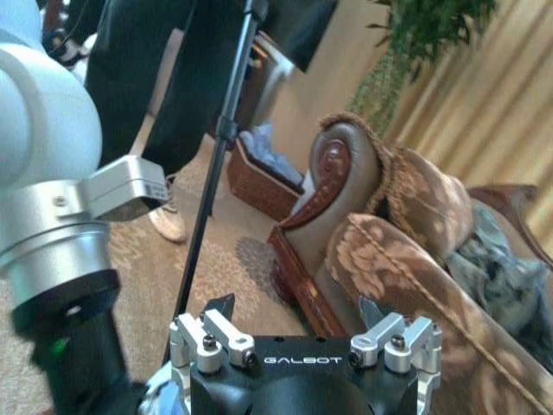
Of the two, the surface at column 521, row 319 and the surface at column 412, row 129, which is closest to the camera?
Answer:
That would be the surface at column 521, row 319.
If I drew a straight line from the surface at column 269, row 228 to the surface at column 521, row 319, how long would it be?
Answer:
Somewhere around 115 centimeters.
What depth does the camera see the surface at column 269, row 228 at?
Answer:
The surface at column 269, row 228 sits about 165 centimeters away.
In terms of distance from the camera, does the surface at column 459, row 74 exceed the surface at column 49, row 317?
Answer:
yes
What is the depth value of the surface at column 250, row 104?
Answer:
That's 256 centimeters.
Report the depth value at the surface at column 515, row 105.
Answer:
Depth: 202 centimeters.
